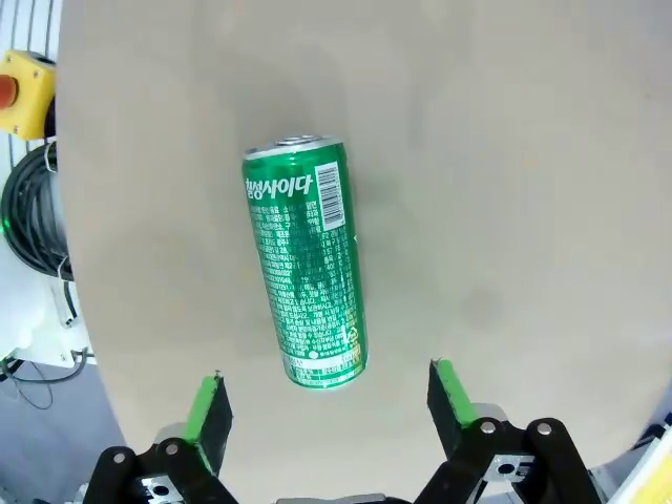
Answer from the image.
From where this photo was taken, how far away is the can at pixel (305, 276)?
I'd estimate 174 millimetres.
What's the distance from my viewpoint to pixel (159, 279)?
Maybe 223 millimetres.
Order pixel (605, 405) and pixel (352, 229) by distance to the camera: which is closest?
Pixel (352, 229), it seems.
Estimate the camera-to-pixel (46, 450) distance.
Maybe 1509 millimetres.
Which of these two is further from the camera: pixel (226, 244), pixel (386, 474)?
The farther one is pixel (386, 474).
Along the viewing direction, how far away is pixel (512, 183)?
I'd estimate 214 millimetres.
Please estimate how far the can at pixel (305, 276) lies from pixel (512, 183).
I'd say 142 millimetres.
